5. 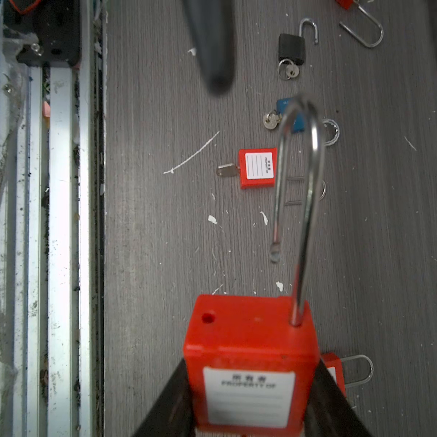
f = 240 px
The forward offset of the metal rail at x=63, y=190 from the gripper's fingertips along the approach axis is 189 mm.
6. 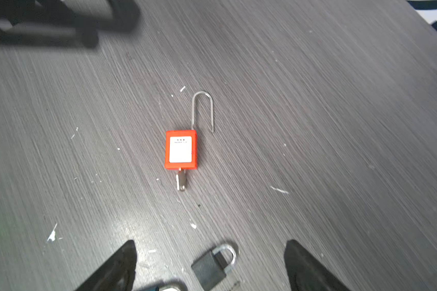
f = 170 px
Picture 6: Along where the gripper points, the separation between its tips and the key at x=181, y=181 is 124 mm.
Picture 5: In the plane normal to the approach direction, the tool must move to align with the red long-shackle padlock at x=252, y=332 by 2 mm right and 27 mm up.
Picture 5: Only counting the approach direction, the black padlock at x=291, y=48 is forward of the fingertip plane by 290 mm.
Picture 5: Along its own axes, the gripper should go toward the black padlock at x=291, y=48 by 53 mm right and 129 mm up.
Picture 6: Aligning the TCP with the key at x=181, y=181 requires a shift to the left.
